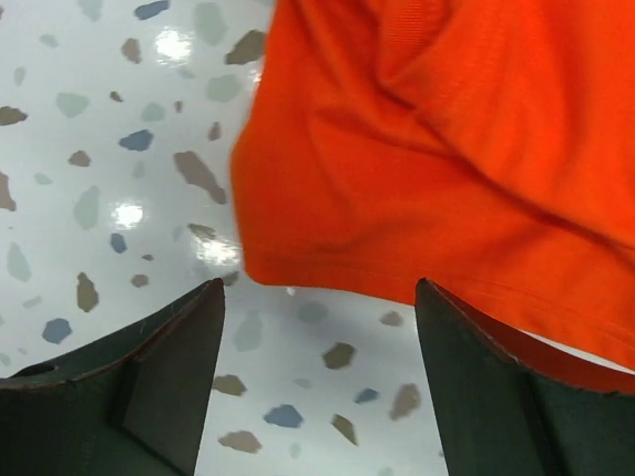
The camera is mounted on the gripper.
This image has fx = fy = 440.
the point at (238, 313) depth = 8.2 inches
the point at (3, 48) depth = 7.8 inches
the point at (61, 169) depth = 8.1 inches
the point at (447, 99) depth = 6.7 inches
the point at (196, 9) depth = 7.5 inches
